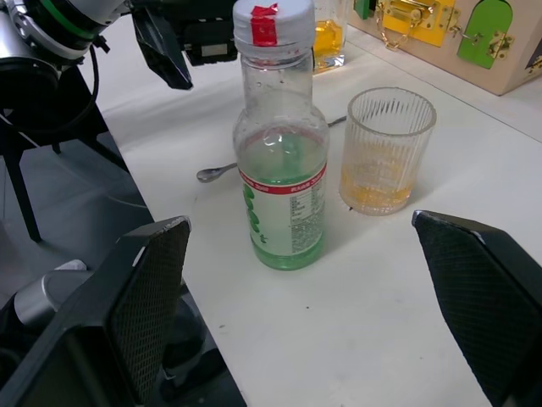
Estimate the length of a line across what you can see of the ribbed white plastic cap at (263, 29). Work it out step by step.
Physical size: about 3.7 cm
Edge pixels: (235, 29), (314, 29)
Size in the image = 314 - 235 = 79 px
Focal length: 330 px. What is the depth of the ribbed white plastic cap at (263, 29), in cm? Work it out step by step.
Depth = focal length * physical size / size in the image = 330 * 3.7 / 79 = 15.5 cm
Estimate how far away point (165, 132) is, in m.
0.41
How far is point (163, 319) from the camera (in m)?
0.08
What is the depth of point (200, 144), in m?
0.39
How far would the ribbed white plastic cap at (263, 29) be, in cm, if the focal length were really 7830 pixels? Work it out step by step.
Depth = focal length * physical size / size in the image = 7830 * 3.7 / 79 = 366.7 cm
